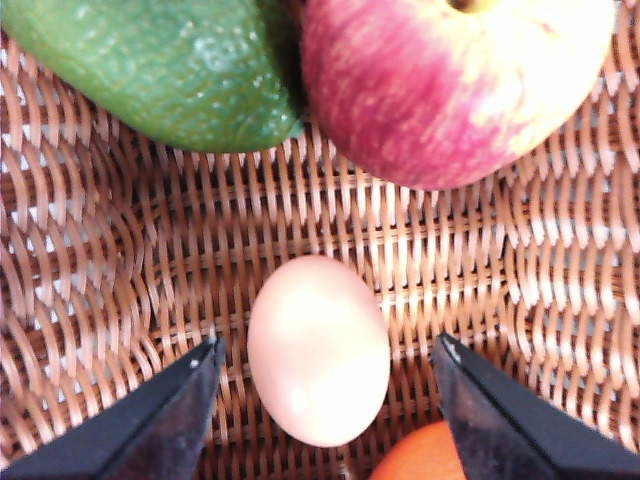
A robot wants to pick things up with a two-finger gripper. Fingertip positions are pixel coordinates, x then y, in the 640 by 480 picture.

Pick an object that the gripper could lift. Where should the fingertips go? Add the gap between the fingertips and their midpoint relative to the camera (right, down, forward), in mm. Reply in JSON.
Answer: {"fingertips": [[217, 325], [408, 337]], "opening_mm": 65, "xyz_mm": [-6, 31, 155]}

